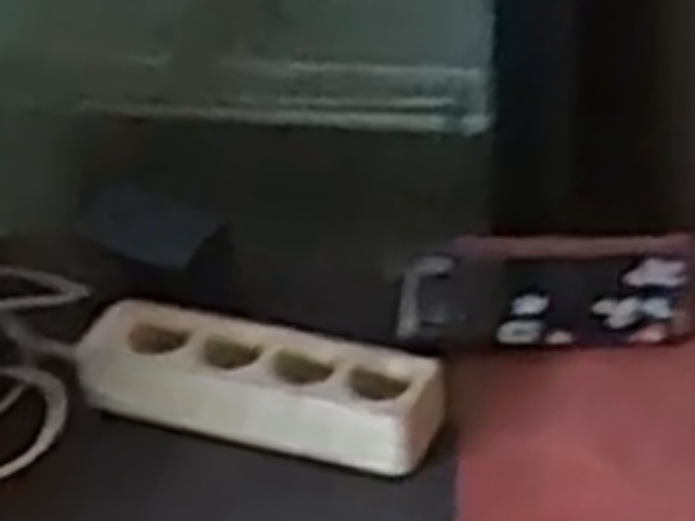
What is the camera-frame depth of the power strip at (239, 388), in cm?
89.9
